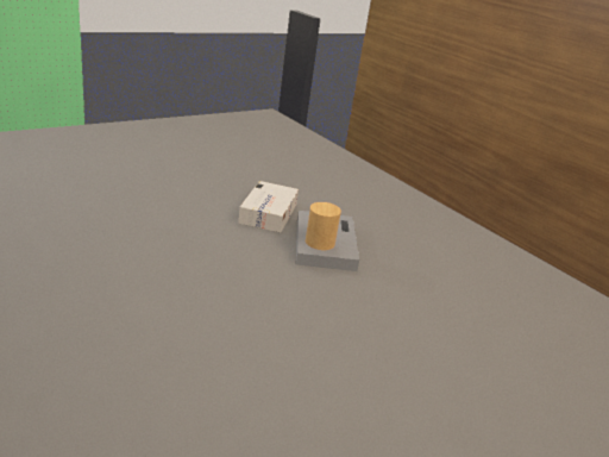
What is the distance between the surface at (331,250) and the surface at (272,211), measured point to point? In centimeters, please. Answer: 10.6 centimetres
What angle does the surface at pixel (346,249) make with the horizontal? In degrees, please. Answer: 0 deg
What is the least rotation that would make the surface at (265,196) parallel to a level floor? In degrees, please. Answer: 0 deg
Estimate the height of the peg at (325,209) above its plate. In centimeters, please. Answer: 4.8 centimetres
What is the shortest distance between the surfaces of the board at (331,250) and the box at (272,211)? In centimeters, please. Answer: 1.2 centimetres
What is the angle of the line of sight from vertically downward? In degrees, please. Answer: 62 deg
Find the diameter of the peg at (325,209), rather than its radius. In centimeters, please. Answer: 3.9 centimetres
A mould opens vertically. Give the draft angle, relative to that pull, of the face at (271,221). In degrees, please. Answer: 0 deg
